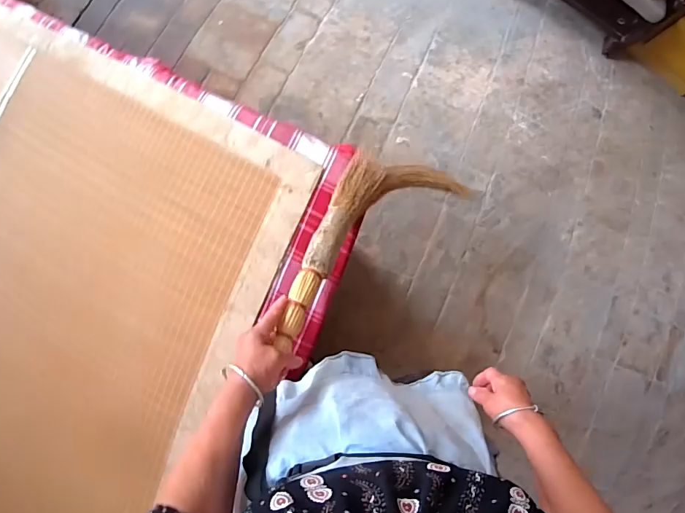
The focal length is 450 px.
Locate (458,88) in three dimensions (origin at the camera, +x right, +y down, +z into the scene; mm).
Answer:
(384, -565, 1408)

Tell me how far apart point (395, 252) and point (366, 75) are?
1.895 ft

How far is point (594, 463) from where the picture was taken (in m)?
1.392

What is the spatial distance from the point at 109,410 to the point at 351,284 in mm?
767

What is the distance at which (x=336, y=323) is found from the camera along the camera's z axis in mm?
1342

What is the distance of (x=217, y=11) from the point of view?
52.17 inches

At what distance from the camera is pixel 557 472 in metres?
0.421

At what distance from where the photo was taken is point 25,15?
0.763m

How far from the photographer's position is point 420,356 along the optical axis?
4.461ft

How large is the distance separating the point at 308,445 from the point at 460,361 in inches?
40.34

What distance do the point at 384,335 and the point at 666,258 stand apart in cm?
121.3

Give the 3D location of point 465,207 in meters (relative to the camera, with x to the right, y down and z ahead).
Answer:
(0.391, -0.155, 1.398)

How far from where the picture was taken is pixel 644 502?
1361 millimetres

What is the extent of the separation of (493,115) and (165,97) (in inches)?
42.78

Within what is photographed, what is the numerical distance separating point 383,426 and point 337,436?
0.049 meters

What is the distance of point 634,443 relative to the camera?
139.6 cm

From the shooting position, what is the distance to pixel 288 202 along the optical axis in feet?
2.756

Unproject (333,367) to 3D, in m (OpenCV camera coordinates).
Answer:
(-0.016, 0.166, 0.662)
